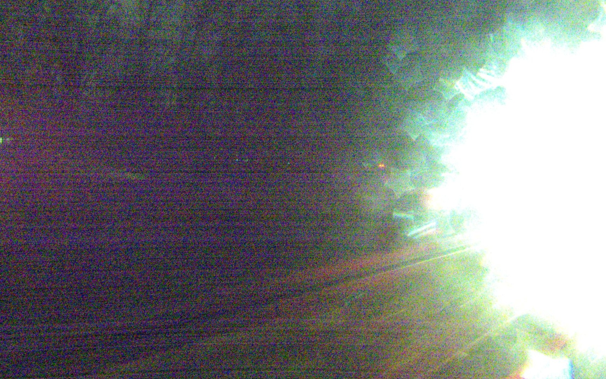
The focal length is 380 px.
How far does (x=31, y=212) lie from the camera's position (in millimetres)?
3238

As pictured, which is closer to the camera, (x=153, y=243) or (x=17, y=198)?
(x=17, y=198)

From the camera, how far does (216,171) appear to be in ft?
14.8

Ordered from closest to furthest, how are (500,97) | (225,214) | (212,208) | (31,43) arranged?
(31,43), (212,208), (225,214), (500,97)

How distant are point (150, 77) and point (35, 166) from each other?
2964 mm

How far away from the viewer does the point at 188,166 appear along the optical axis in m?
4.70

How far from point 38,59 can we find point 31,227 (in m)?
1.62

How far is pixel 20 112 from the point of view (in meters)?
3.49

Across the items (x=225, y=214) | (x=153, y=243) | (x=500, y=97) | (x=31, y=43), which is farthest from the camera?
(x=500, y=97)

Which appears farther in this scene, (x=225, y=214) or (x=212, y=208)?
(x=225, y=214)

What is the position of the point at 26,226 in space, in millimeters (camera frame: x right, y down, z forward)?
(-2443, 315, 3252)

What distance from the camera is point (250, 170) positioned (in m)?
5.18

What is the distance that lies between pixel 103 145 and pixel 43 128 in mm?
682

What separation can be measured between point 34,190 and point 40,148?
0.39m

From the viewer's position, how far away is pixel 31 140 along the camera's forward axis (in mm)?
3535

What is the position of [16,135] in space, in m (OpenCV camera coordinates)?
(-2.91, -0.53, 3.67)

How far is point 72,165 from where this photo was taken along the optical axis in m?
3.77

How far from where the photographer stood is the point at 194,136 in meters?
4.74

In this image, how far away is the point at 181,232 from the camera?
8.82m

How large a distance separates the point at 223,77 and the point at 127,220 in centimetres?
215

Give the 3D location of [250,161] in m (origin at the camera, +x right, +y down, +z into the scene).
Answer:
(-0.68, -0.35, 4.90)

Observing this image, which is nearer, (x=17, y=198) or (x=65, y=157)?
(x=17, y=198)

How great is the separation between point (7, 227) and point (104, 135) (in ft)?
4.13
